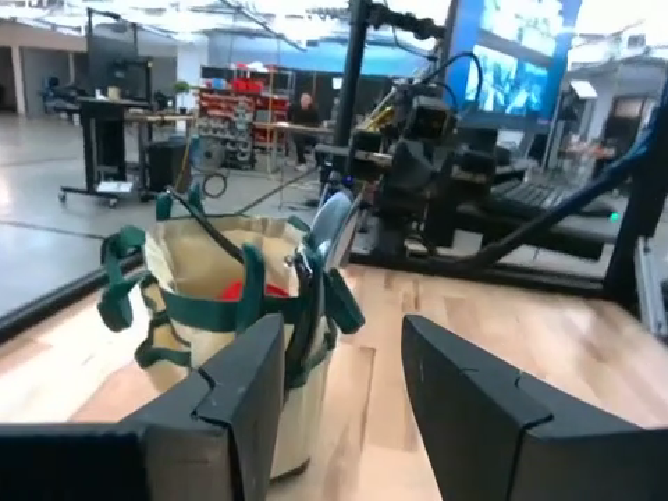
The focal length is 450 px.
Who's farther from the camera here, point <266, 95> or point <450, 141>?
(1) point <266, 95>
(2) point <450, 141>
(1) point <266, 95>
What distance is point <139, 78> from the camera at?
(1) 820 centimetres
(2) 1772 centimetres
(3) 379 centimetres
(3) 379 centimetres
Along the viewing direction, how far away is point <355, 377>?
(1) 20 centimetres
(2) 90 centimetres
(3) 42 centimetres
(3) 42 centimetres
